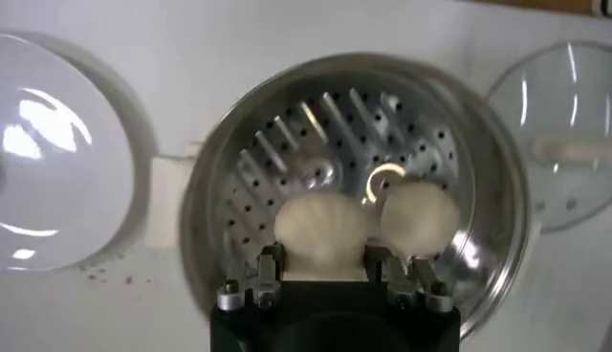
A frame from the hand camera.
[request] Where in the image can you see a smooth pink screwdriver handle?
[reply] I can't tell, because I don't see any smooth pink screwdriver handle.
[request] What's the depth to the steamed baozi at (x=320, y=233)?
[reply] roughly 22.2 centimetres
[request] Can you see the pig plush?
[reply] no
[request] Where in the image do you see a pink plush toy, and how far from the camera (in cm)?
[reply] The camera can't see the pink plush toy from here.
